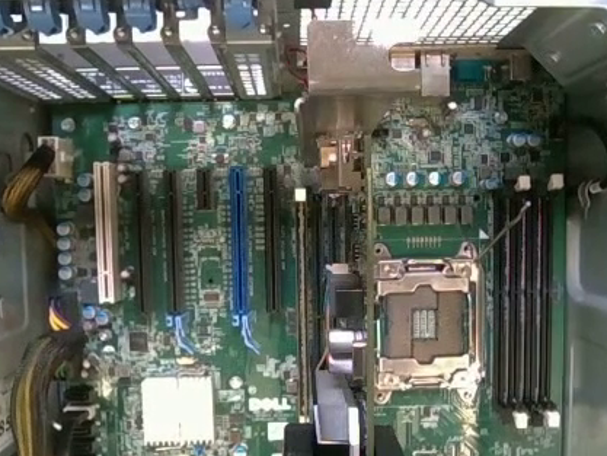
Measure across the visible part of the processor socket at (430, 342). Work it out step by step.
Physical span ≈ 8.2 cm
Edge pixels: (430, 260), (430, 388)
Apparent span = 388 - 260 = 128 px
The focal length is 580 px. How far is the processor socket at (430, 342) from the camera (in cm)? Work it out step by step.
Depth = focal length * physical span / apparent span = 580 * 8.2 / 128 = 37.2 cm
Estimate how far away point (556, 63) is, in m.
0.294
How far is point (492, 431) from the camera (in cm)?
37.2
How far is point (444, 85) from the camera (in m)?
0.328
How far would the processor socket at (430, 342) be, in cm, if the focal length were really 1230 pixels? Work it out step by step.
Depth = focal length * physical span / apparent span = 1230 * 8.2 / 128 = 78.8 cm
